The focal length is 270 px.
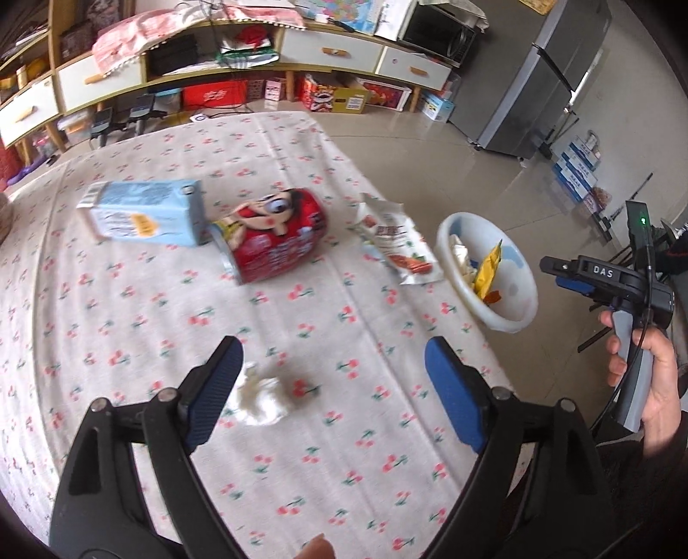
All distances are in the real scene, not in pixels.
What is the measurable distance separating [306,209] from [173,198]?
0.10 meters

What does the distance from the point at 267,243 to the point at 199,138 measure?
0.23 m

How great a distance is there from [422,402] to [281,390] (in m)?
0.11

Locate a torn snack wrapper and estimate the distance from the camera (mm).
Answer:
[397, 240], 268 mm

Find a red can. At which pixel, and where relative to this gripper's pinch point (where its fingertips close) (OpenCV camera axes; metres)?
[275, 239], offset (-0.040, -0.057, 0.050)

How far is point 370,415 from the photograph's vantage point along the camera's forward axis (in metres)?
0.17

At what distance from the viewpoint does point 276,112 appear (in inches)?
14.06

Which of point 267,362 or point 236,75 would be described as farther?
point 236,75

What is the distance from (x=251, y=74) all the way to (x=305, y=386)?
122.7 centimetres

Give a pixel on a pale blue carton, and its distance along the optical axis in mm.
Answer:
[145, 212], 163 mm

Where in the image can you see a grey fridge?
(537, 86)

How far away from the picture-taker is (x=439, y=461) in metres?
0.15

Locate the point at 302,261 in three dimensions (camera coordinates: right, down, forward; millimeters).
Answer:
(-25, -8, 225)

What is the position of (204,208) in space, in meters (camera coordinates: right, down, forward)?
(-0.109, -0.053, 0.201)

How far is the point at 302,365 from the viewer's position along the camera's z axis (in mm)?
179

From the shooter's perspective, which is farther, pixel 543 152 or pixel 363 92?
pixel 543 152

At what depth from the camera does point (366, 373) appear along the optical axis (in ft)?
0.61

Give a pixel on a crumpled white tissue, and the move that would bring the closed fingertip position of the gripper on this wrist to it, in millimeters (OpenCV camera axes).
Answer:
(260, 397), offset (-45, 44, 16)

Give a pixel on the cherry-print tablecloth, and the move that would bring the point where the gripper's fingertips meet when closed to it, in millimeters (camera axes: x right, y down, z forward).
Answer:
(128, 344), offset (-154, 21, 20)

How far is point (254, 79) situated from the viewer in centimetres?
91.3

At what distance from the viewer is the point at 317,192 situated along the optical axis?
0.27 metres

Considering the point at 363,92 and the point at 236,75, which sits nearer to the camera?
the point at 236,75

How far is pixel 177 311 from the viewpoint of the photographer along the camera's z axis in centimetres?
17.6
